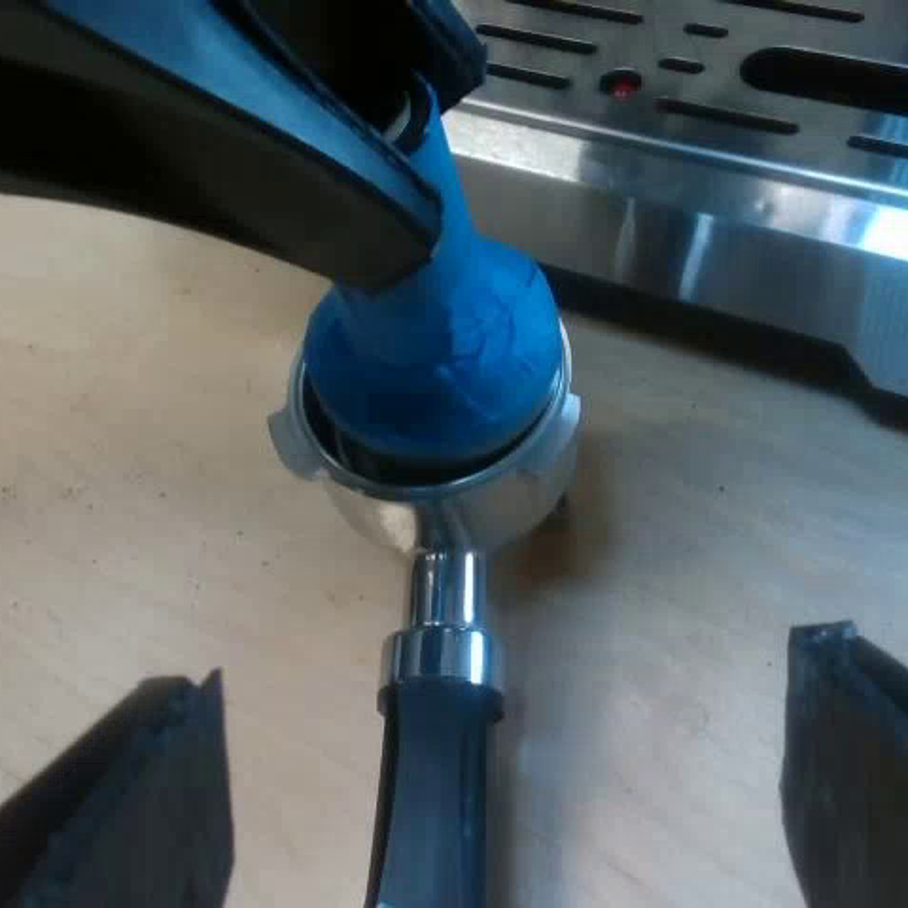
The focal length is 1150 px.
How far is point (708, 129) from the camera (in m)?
0.284
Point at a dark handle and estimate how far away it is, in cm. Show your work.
Pixel: (430, 827)
Endpoints: (381, 791), (485, 798)
Apparent span = sqrt((485 - 381)^2 + (798 - 791)^2) = 104 px
Actual span ≈ 2.0 cm
Distance = focal length * actual span / apparent span = 1150 * 2.0 / 104 = 22.1 cm
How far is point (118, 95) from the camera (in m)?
0.149
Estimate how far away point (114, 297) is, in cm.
36.8
